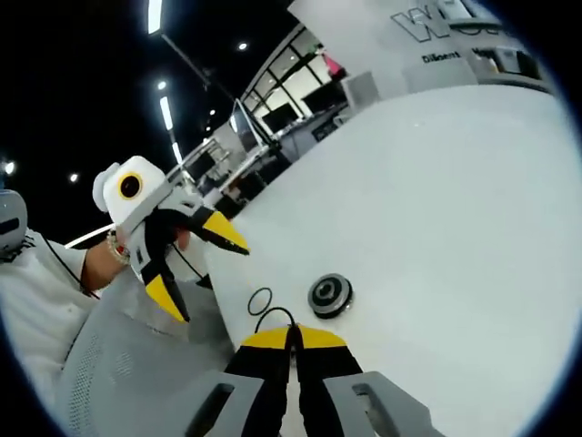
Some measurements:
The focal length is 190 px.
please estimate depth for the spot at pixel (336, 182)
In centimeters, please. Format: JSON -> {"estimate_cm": 37.6}
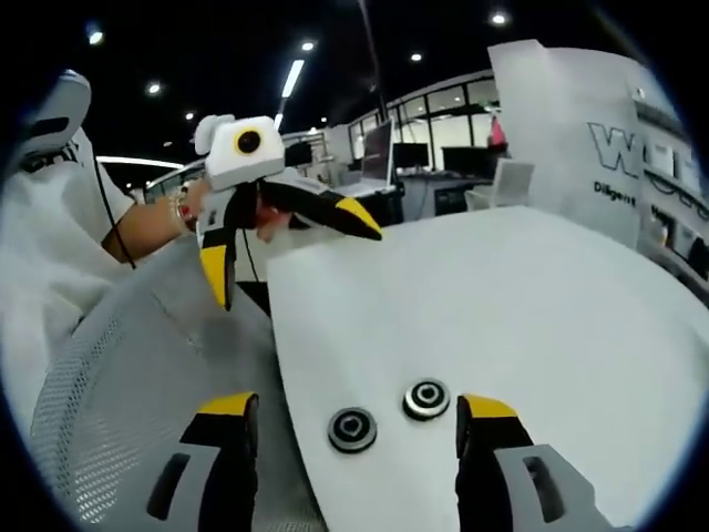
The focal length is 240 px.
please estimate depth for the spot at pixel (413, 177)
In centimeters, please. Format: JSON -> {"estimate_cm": 208.5}
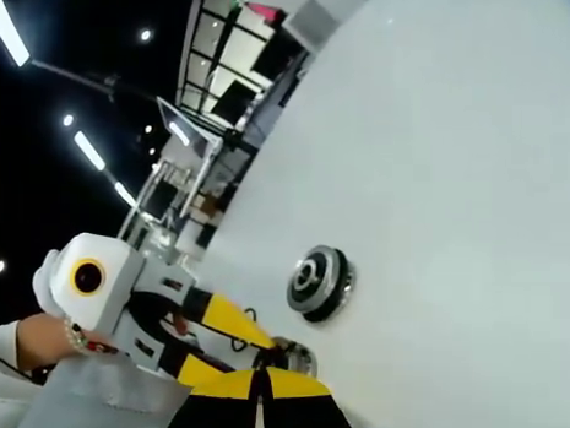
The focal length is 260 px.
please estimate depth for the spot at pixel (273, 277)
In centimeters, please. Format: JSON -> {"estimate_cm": 22.7}
